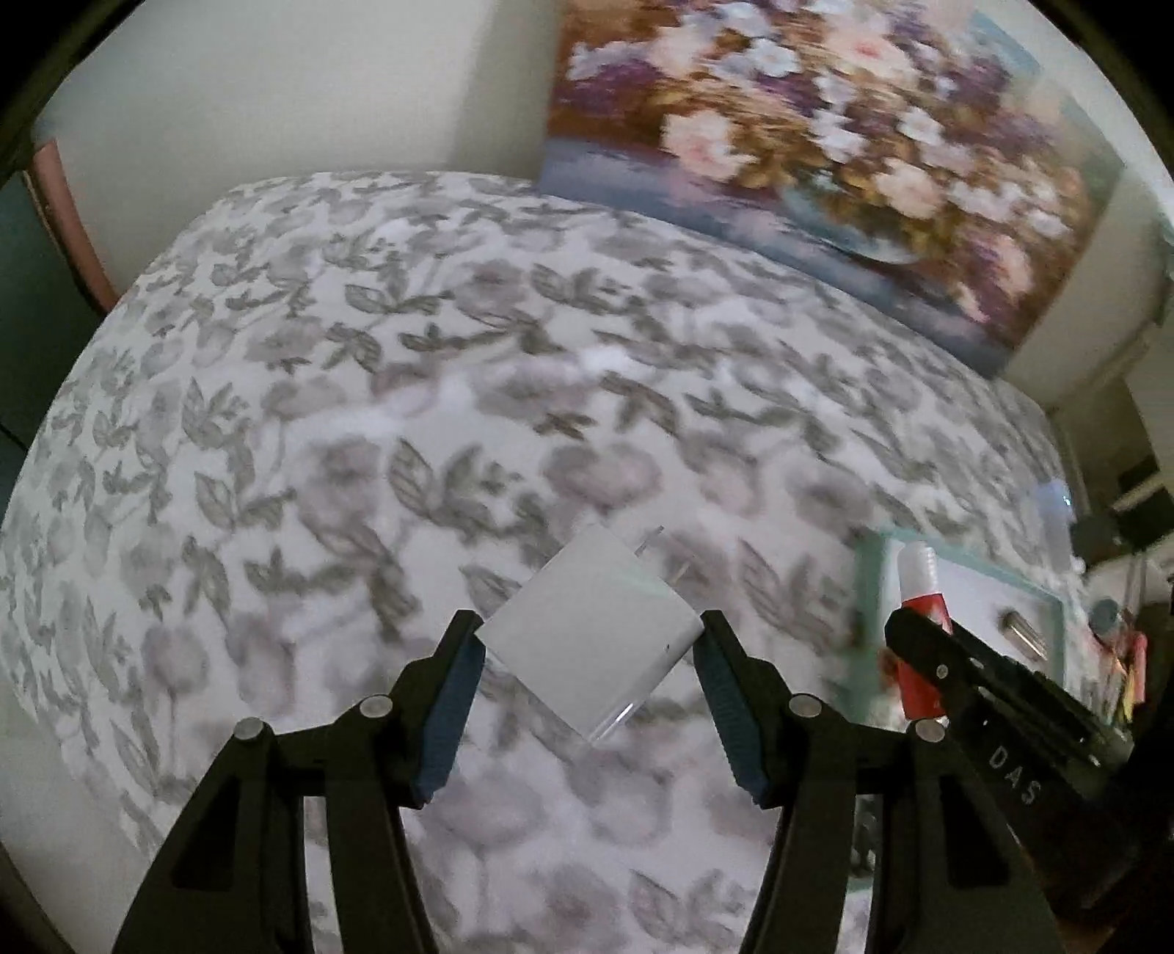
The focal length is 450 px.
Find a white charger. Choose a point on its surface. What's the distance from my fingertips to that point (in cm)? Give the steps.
Where the fingertips would meet: pixel (584, 621), depth: about 13.1 cm
White charger: pixel (593, 634), depth: about 10.3 cm
Forward = object depth - fingertip depth = 10.3 - 13.1 = -2.8 cm
Right of the fingertips: about 0.2 cm
Down from the fingertips: about -0.4 cm
Total distance = sqrt(forward^2 + right^2 + down^2) = sqrt((-2.8)^2 + 0.2^2 + (-0.4)^2) = 2.8 cm
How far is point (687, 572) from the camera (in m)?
0.248
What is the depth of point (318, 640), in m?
0.206
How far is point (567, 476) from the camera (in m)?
0.262
